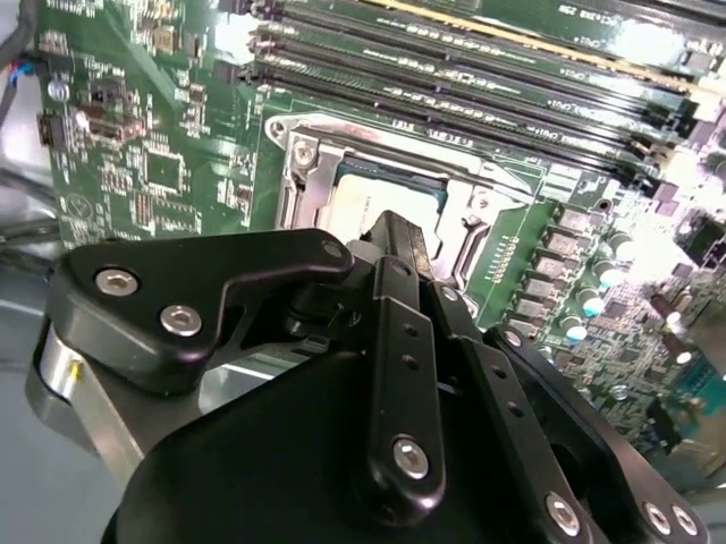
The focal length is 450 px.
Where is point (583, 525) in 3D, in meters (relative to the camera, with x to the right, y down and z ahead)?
(0.033, 0.038, 0.065)

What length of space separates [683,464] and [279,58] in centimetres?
24.1

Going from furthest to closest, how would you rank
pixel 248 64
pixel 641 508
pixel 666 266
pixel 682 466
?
pixel 682 466 > pixel 666 266 > pixel 248 64 > pixel 641 508

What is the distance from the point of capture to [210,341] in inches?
2.84

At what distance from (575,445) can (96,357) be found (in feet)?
0.312

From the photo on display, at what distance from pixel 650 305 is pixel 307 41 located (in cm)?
17.1

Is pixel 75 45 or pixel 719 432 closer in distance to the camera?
pixel 75 45

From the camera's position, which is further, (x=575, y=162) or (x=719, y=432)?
(x=719, y=432)

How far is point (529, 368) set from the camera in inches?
4.40

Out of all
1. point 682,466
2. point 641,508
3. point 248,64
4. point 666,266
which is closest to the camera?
point 641,508

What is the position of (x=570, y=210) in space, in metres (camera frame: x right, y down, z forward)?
(0.077, -0.021, 0.165)

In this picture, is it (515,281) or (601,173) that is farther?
(515,281)

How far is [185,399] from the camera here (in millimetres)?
73

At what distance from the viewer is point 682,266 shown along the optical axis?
0.176 metres

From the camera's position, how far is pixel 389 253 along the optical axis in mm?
138

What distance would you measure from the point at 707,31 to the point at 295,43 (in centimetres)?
12.7

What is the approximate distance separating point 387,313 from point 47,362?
6.2 cm

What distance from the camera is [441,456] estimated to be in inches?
2.60

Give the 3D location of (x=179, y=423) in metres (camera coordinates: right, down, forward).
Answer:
(-0.028, 0.024, 0.069)

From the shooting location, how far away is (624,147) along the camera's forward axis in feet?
0.507

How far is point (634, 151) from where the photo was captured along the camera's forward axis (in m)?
0.152

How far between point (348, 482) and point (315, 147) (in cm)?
12.9

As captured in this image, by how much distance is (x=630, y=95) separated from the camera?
14.7cm
